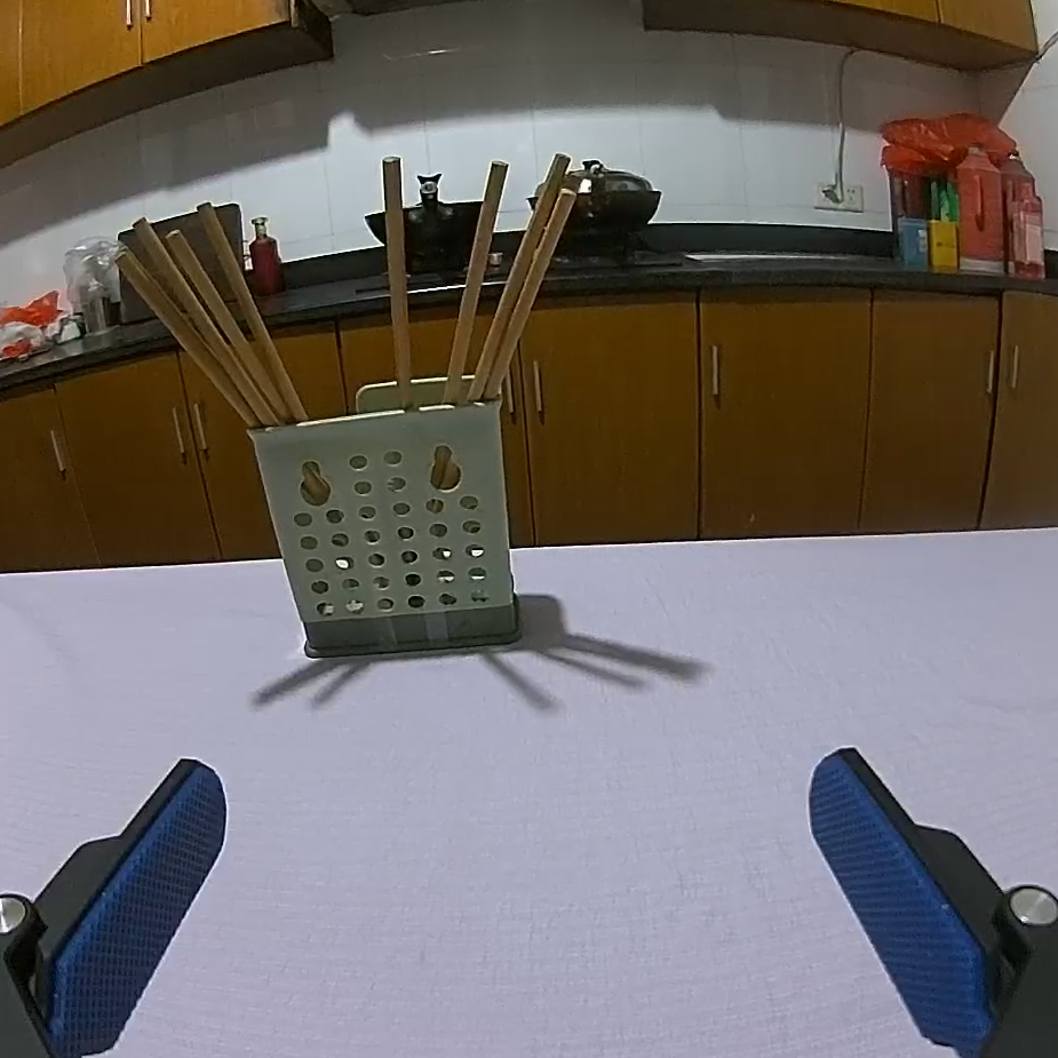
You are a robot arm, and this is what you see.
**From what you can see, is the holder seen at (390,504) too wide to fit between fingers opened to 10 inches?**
No

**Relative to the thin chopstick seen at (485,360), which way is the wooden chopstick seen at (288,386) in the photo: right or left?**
Left

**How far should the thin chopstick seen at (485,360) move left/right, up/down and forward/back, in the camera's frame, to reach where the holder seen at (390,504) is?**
Left by 2.1 inches, down by 2.7 inches, forward by 1.5 inches

